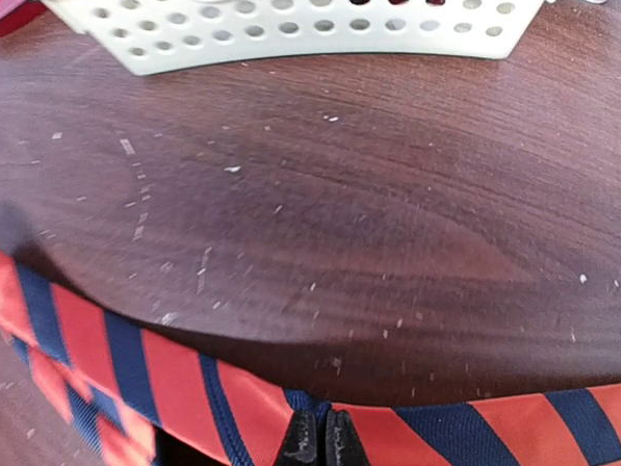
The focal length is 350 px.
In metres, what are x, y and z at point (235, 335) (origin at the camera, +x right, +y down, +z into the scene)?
(-0.030, 0.040, 0.134)

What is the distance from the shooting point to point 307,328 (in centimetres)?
13.1

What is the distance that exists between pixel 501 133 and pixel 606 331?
0.102 m

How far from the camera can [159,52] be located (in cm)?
14.1

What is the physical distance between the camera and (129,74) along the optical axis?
0.549 ft

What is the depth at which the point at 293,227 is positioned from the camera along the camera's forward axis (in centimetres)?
13.9

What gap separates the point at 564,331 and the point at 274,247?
0.127 meters

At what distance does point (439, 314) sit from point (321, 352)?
4.7 cm

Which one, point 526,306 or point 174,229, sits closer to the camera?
point 526,306

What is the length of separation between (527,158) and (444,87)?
0.161 ft

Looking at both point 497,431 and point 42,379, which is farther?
point 42,379

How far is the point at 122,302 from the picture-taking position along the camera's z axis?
0.466 ft

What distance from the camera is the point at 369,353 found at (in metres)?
0.127

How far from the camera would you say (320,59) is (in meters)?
0.153

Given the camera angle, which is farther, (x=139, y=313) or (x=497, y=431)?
(x=139, y=313)

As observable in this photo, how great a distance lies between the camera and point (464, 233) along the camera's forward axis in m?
0.131

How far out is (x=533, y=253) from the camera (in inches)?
4.94

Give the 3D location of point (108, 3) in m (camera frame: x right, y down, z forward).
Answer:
(-0.080, -0.090, 0.103)

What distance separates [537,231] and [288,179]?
0.107 meters

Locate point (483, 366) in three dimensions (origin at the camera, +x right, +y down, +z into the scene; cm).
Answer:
(6.7, 5.2, 12.0)

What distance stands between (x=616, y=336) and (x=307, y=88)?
0.598 ft
